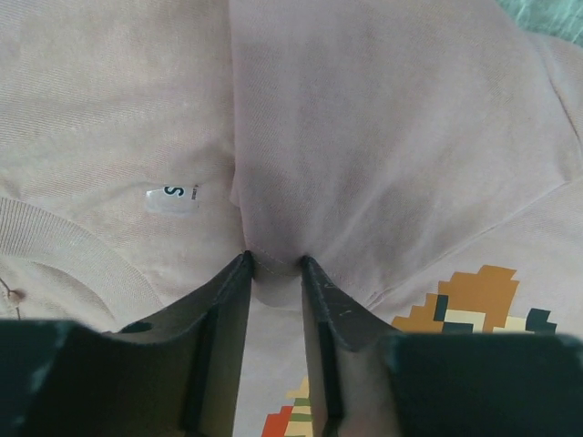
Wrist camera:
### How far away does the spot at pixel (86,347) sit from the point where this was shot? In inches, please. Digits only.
1.4

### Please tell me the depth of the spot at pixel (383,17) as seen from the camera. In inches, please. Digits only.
4.7

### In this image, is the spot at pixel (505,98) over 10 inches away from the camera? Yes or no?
No.

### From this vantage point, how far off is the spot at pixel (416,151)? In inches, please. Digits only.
5.6

